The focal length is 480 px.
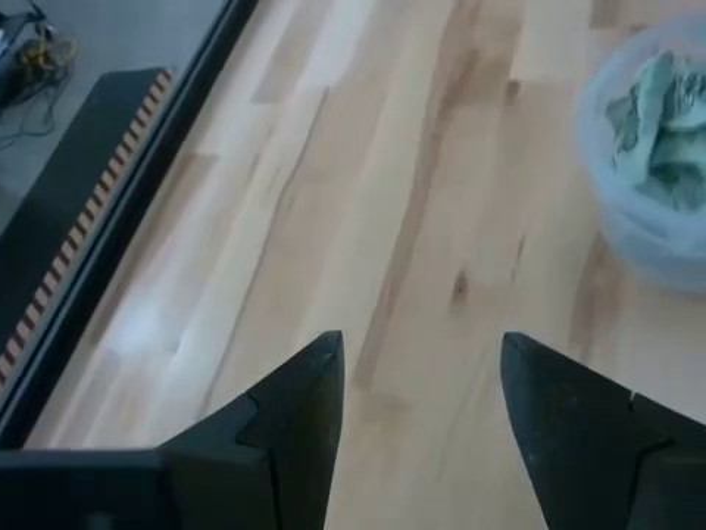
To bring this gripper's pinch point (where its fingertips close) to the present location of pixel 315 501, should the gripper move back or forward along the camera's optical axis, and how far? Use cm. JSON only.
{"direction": "back", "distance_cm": 2.9}

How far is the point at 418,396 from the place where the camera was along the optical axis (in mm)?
248

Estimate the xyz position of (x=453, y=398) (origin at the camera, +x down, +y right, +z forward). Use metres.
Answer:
(0.068, 0.052, 0.241)

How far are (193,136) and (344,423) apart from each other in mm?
290

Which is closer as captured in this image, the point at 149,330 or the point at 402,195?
the point at 402,195

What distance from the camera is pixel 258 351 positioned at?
0.983 ft

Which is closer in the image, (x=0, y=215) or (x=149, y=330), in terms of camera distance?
(x=149, y=330)

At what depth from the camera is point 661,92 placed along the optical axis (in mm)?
187

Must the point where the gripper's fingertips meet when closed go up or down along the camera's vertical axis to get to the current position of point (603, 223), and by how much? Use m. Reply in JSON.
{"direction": "up", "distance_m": 0.042}

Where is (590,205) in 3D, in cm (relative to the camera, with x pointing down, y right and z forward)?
(-3.3, 13.2, 25.7)

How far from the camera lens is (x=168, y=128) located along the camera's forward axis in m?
0.416

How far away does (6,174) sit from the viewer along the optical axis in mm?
2204

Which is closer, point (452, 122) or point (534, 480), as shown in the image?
point (534, 480)

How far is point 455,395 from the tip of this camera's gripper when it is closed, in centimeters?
14.5

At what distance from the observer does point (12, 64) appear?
97.03 inches

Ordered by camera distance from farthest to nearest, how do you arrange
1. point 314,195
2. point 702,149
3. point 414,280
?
point 314,195, point 414,280, point 702,149

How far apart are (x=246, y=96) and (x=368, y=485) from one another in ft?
1.083

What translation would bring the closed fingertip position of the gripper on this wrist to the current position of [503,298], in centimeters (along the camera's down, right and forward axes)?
(-0.2, 6.5, 14.5)

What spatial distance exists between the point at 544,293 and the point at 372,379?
10.3 cm

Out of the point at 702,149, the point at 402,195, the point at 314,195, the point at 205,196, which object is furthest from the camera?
the point at 205,196

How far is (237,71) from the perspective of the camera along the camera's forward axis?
441 mm

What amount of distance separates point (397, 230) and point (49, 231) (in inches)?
75.50

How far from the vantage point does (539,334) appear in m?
0.238

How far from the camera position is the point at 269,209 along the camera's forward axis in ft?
1.147

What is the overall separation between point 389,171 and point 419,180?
2.5cm

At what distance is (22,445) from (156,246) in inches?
6.45

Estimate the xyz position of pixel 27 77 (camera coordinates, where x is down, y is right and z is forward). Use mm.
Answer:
(-955, -1656, 2516)
